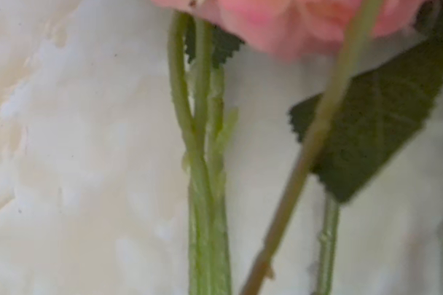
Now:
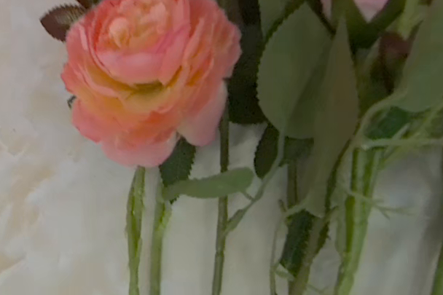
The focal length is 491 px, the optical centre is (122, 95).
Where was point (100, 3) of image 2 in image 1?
moved
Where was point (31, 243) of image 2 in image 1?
[19, 176]
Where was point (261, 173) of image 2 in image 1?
moved
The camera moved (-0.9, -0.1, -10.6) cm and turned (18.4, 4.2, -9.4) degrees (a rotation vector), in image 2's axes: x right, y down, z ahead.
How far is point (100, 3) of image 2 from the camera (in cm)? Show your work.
Same point in image 1: it moved, so can't triangulate
Depth by eye ~ 20.8 cm
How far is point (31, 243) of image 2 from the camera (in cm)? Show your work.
Same point in image 1: (19, 176)
Lens distortion: small, but non-square pixels can throw off triangulation
Depth by eye ~ 26.3 cm
